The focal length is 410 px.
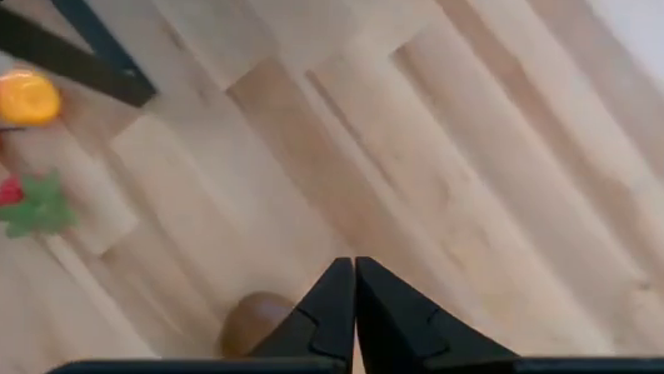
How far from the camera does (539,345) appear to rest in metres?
0.25

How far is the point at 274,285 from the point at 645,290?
232mm

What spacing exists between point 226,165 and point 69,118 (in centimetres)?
9.9

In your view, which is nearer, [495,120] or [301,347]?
[301,347]

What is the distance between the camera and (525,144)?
0.25 metres

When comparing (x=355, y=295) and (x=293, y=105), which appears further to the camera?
(x=293, y=105)

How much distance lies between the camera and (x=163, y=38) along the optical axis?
24.2 cm

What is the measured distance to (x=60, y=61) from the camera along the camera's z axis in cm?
15.4

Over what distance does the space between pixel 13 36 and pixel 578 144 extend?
11.13 inches

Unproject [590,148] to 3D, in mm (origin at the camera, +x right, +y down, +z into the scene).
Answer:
(158, -24, 253)

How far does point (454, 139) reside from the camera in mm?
249

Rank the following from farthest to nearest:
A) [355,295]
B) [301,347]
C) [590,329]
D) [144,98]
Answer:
[590,329]
[144,98]
[355,295]
[301,347]

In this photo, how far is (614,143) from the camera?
0.25m

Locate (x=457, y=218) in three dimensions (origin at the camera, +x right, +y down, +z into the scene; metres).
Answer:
(0.076, 0.019, 0.249)

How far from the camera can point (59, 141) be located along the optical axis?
239 millimetres

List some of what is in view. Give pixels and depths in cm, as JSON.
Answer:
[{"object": "brown kiwi", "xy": [256, 323], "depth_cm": 22.0}]

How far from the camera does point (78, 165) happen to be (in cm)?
24.0

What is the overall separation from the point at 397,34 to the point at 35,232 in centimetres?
24.8
